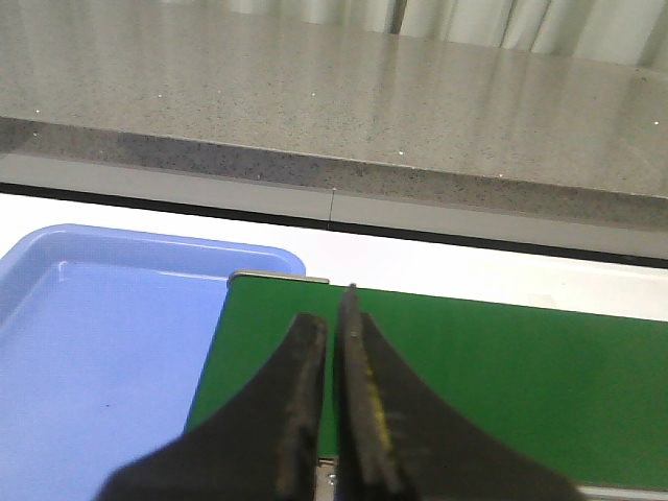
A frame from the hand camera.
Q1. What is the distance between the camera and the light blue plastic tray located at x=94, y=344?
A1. 42 centimetres

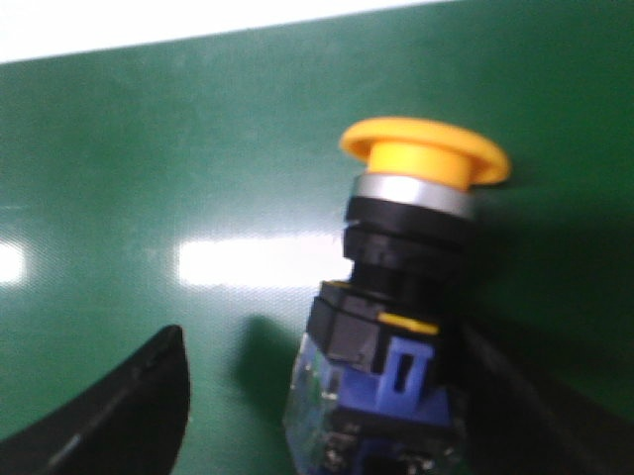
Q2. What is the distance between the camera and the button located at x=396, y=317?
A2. 9 centimetres

